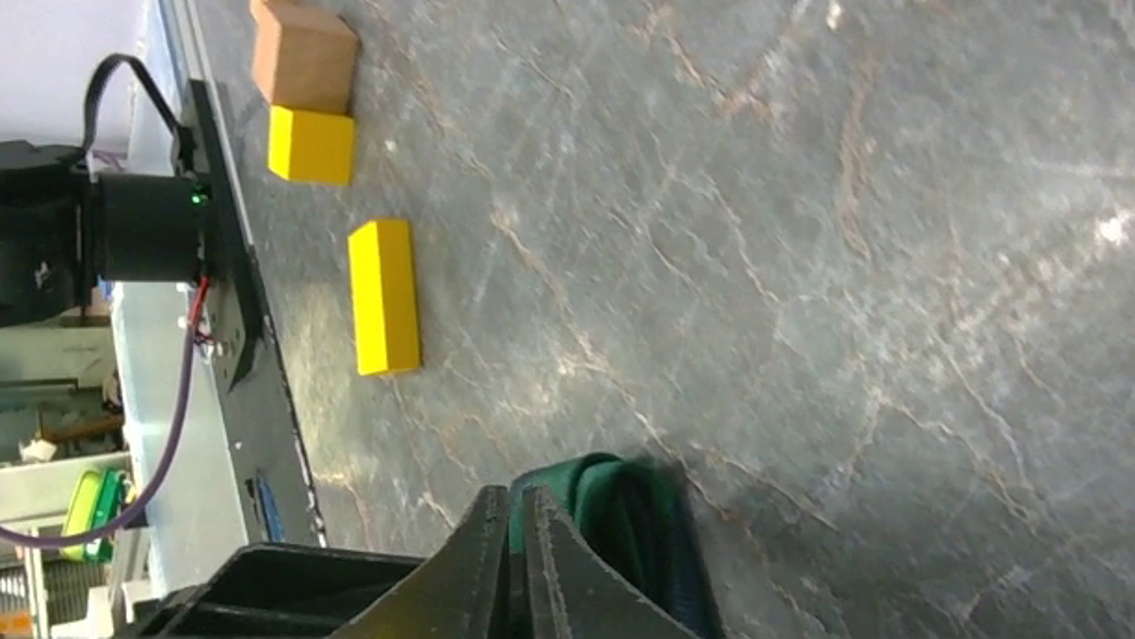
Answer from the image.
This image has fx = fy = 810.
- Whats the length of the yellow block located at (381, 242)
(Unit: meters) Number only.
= 0.050
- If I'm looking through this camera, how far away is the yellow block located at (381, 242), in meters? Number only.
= 0.265
